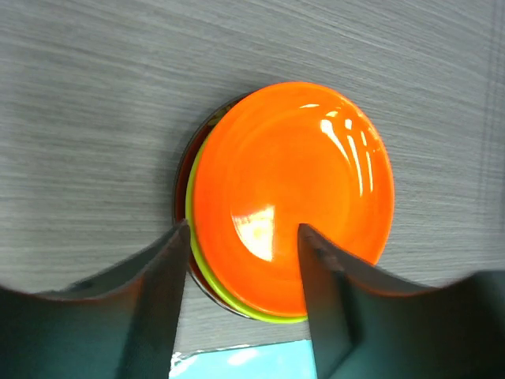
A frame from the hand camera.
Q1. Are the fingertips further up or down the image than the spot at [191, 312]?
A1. Up.

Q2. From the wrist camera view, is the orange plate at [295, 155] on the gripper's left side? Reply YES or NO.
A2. NO.

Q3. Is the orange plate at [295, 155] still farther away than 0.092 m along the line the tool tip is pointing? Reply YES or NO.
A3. NO.

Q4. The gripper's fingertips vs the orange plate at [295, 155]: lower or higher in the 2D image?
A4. Lower.

